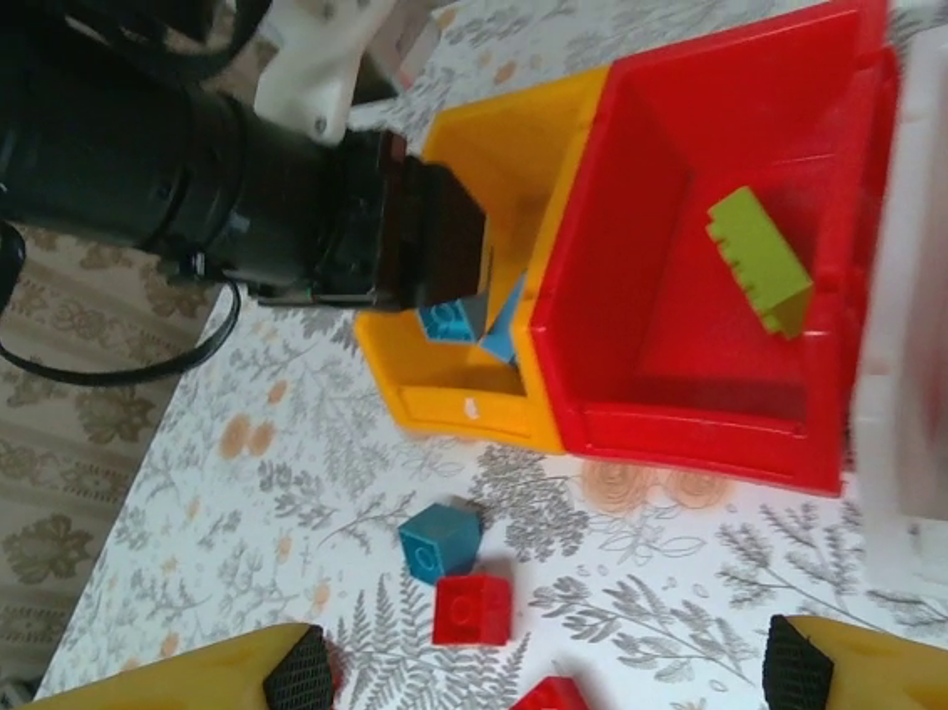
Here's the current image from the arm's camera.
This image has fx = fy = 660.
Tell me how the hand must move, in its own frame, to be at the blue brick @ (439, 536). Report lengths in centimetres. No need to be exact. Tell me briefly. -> Shift 5 cm left, 13 cm down and 20 cm forward.
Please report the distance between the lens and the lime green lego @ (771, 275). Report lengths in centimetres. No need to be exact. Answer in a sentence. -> Seen from the camera, the lime green lego @ (771, 275) lies at a depth of 27 cm.
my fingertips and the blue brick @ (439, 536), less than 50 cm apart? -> yes
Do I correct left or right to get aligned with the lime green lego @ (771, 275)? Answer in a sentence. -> Compared with the jaws, the lime green lego @ (771, 275) is off to the right.
